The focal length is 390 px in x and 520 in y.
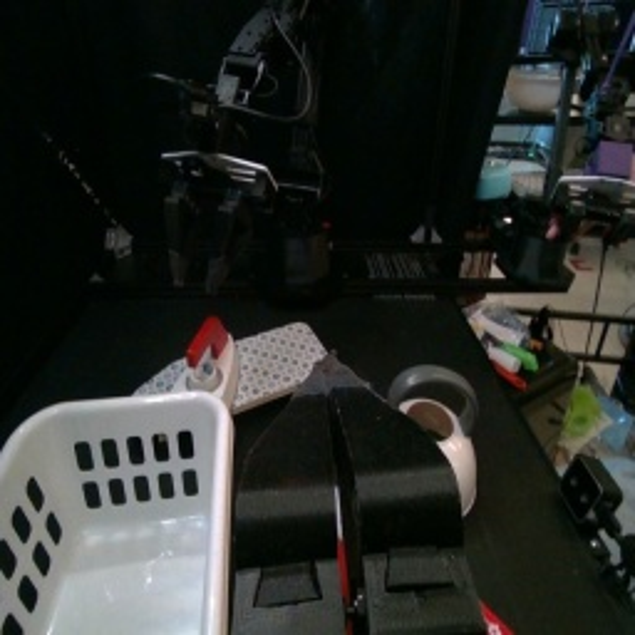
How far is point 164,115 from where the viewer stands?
2.671 feet

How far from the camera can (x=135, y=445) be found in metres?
0.391
